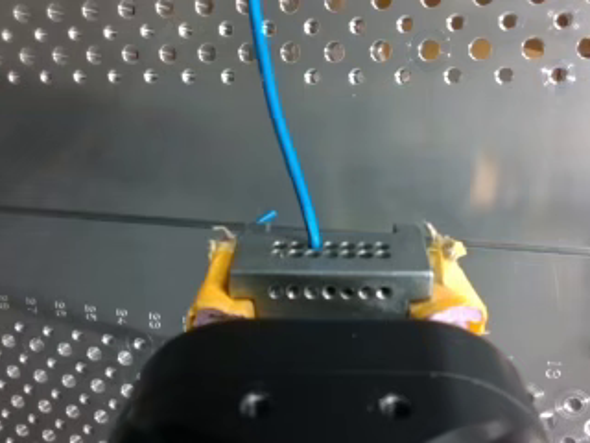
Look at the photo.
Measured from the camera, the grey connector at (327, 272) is 11.6 centimeters away.
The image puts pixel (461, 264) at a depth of 24.0 centimeters.
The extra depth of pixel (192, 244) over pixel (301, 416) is 21.0 centimeters.
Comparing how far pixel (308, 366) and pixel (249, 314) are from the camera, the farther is pixel (249, 314).
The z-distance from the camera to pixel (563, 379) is 23.7 centimeters.
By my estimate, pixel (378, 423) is 7.1 centimeters from the camera.
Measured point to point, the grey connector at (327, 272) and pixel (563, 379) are 17.5 centimeters apart.
